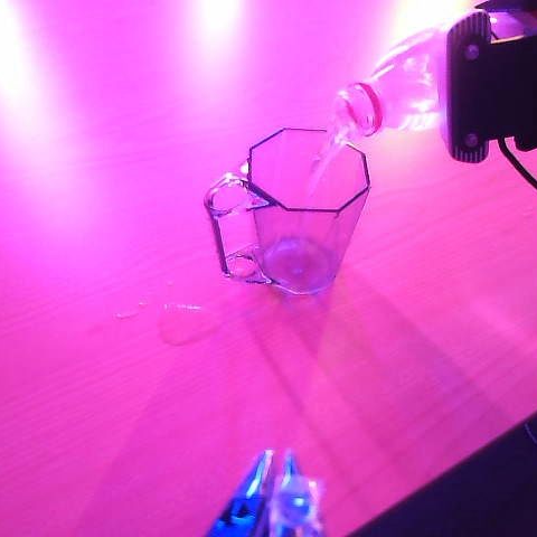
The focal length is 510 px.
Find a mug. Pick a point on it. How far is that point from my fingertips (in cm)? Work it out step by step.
Where the fingertips would meet: at (277, 473), depth ≈ 9.5 cm
Mug: at (291, 246), depth ≈ 33.3 cm
Forward = object depth − fingertip depth = 33.3 − 9.5 = 23.8 cm
Right of the fingertips ≈ -1.4 cm
Down from the fingertips ≈ -5.3 cm
Straight-line distance = √(forward² + right² + down²) = √(23.8² + (-1.4)² + (-5.3)²) = 24.4 cm
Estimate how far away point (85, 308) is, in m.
0.360
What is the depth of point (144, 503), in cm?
29.0
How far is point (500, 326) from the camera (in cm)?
39.5
